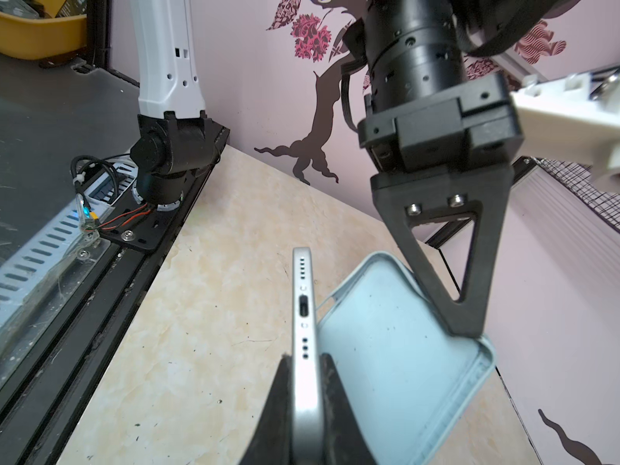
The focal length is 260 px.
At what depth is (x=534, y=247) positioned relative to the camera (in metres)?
0.65

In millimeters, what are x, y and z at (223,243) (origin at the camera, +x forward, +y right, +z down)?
(433, -144, 16)

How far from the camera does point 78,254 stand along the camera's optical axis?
30.7 centimetres

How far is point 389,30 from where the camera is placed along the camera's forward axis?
158 millimetres

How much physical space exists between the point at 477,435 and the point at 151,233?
1.979ft

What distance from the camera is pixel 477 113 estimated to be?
115mm

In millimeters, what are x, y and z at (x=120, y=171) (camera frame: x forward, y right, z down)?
(410, -302, -92)

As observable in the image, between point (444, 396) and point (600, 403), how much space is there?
23.59 inches

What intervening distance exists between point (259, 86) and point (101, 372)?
580mm

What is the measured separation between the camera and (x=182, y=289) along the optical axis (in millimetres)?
351

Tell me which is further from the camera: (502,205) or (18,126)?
(18,126)

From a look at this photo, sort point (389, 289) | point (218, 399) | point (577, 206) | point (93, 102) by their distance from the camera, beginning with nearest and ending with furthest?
point (389, 289), point (218, 399), point (93, 102), point (577, 206)

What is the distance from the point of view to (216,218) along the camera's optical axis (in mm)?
460

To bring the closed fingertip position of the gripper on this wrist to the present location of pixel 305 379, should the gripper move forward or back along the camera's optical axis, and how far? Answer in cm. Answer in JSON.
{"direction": "back", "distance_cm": 2.7}

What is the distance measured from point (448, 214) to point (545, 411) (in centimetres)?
64.3

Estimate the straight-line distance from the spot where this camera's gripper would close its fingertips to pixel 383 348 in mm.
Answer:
66

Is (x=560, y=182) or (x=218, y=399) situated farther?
(x=560, y=182)

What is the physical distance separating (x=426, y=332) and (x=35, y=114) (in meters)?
0.60

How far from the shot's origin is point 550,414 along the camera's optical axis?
20.58 inches

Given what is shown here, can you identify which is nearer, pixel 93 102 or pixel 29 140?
pixel 29 140

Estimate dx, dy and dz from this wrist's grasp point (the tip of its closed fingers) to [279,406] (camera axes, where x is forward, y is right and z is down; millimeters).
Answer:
(-26, -8, -4)

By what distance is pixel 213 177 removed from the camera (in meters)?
0.53

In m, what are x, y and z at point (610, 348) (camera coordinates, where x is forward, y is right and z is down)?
(0.487, 0.548, 0.196)

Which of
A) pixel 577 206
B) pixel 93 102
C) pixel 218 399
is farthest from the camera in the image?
pixel 577 206

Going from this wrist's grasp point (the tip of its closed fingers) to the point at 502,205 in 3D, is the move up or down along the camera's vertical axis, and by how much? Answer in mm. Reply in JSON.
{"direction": "up", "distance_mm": 60}

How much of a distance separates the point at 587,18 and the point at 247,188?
0.77 meters

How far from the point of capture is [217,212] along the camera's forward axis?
47.0 centimetres
